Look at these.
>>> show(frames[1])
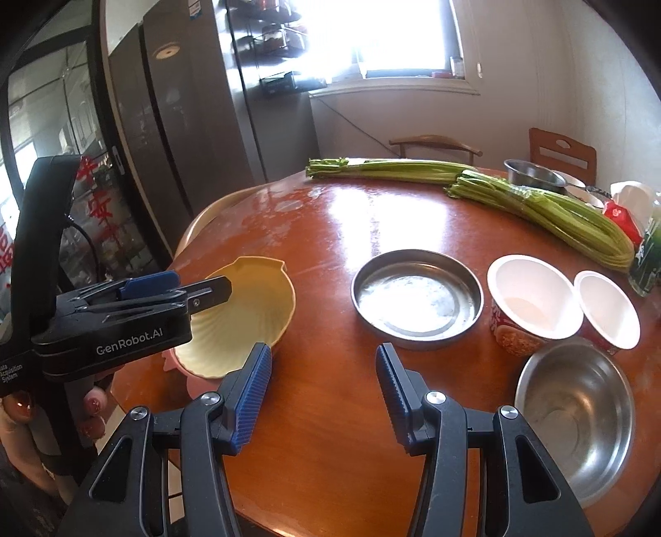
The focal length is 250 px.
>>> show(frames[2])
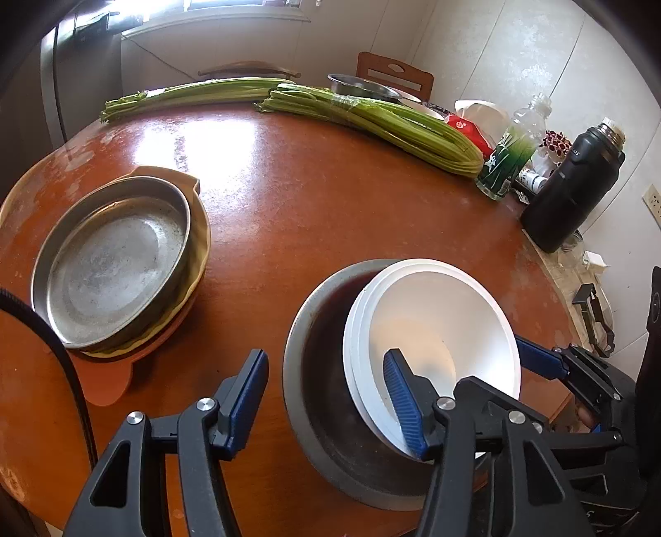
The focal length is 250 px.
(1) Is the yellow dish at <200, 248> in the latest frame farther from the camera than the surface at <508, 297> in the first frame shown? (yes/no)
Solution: no
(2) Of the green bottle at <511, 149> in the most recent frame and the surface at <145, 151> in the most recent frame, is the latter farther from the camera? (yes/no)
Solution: no
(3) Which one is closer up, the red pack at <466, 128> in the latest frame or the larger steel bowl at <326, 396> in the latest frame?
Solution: the larger steel bowl
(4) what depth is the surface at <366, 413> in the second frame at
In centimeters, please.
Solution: 8.7cm
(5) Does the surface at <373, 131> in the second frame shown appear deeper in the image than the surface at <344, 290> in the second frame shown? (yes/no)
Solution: yes
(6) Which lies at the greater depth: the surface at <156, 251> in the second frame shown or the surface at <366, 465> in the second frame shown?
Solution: the surface at <156, 251> in the second frame shown
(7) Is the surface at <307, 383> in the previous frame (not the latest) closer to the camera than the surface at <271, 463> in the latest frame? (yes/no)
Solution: no
